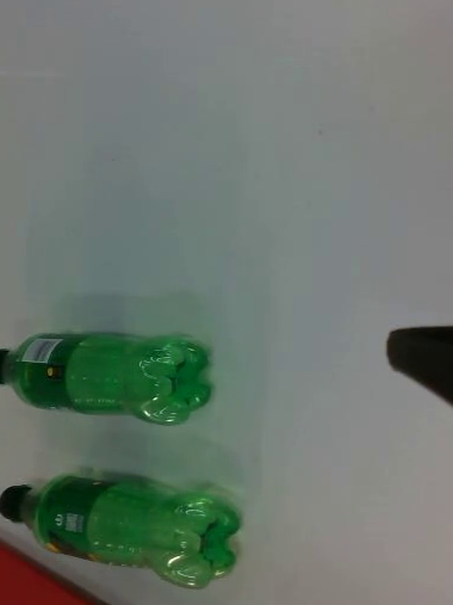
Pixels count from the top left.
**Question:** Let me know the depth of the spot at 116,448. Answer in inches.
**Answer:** 23.3 in

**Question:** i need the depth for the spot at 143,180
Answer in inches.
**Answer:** 22.1 in

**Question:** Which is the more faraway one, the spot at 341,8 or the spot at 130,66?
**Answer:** the spot at 130,66

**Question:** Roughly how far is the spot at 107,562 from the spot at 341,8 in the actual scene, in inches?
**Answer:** 16.1 in

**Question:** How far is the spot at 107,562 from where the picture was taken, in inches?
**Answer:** 21.0 in

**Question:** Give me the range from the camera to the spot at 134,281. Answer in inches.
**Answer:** 22.5 in

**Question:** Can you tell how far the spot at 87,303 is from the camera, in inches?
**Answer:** 24.1 in

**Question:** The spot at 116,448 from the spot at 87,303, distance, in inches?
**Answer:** 4.8 in

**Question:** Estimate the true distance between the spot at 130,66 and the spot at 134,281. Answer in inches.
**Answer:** 6.5 in

